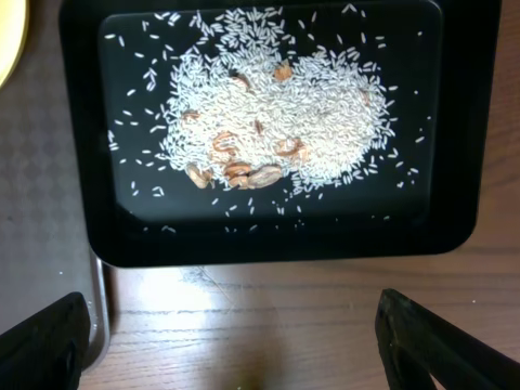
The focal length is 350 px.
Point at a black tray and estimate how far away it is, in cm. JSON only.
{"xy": [372, 220], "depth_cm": 28.2}
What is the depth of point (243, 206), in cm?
27.9
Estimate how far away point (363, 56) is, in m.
0.254
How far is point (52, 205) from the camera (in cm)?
27.8
